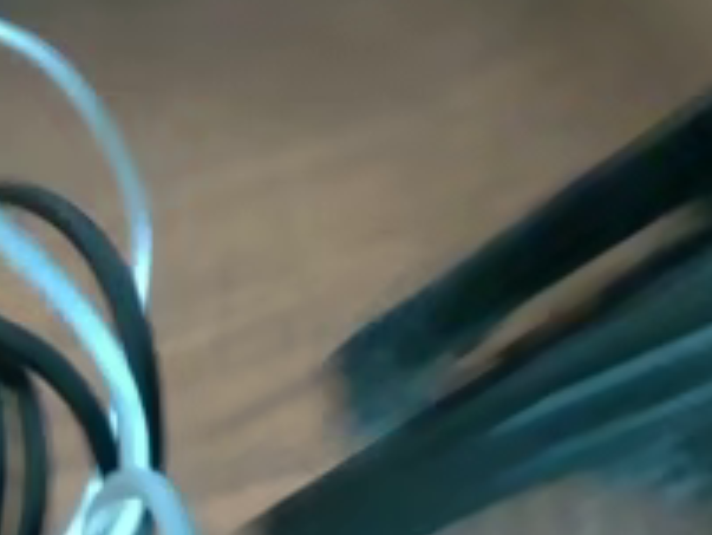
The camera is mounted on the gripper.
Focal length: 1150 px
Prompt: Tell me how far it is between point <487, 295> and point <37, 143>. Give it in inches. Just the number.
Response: 8.3

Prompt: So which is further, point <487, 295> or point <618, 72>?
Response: point <618, 72>

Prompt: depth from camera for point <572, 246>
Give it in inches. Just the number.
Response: 6.6

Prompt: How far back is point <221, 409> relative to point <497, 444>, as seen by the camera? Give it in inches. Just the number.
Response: 9.4

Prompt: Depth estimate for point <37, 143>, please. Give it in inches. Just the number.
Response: 13.5

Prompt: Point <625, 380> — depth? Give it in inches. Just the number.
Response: 4.2

